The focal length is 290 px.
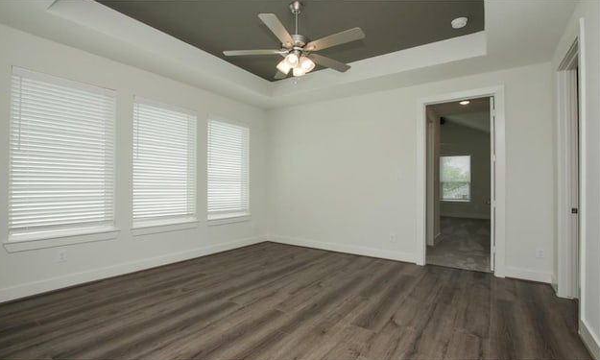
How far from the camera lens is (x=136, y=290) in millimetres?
3176

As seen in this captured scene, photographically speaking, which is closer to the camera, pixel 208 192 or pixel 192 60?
pixel 192 60

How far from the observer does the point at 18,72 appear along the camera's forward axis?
2936 mm

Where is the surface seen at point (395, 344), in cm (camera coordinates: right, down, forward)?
(70, 122, 215)

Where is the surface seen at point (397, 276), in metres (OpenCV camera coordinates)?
(1.27, 1.25, 3.76)

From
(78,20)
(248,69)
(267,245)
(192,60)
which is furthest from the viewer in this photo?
(267,245)

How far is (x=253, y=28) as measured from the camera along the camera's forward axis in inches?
135

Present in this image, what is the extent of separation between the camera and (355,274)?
384 cm

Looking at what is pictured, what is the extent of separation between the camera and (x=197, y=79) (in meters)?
4.27

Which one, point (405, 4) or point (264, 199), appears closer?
point (405, 4)

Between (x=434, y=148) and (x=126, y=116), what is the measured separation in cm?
555

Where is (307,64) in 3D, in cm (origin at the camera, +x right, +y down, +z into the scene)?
(7, -113, 282)

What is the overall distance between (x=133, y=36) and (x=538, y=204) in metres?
5.19

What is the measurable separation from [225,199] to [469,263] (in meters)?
4.10

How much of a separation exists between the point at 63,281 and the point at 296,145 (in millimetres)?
4020

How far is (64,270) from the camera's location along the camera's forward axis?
10.5ft

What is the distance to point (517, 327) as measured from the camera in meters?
2.41

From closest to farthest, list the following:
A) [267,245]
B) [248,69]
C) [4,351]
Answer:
[4,351] < [248,69] < [267,245]

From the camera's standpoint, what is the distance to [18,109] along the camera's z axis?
294 cm

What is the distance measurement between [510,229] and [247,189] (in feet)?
13.9

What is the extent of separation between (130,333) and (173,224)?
7.15 feet

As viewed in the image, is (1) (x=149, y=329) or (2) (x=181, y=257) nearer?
(1) (x=149, y=329)

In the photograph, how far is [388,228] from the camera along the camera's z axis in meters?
4.59
